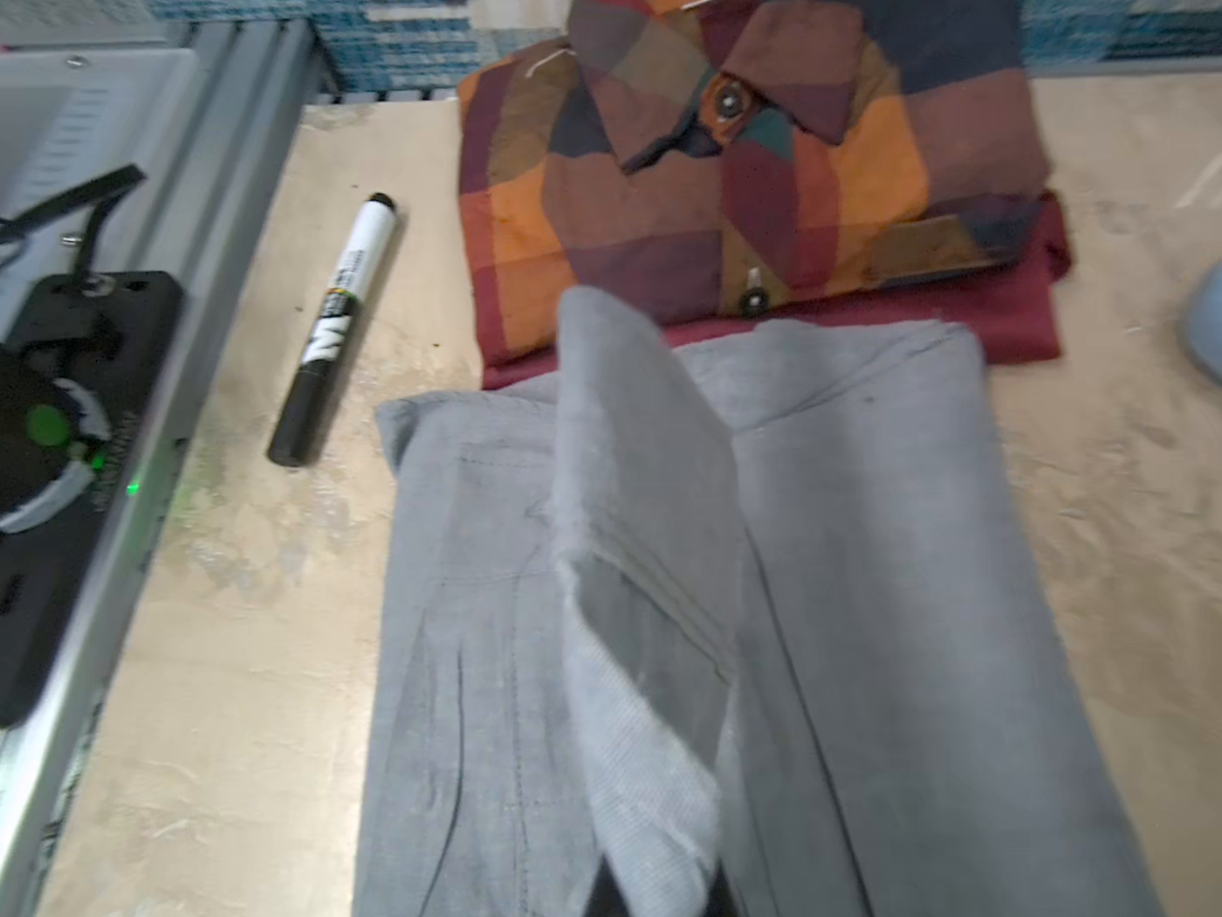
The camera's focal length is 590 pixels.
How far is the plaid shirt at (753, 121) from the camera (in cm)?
25.3
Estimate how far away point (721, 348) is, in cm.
24.5
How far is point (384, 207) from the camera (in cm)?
30.1
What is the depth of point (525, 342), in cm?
24.8
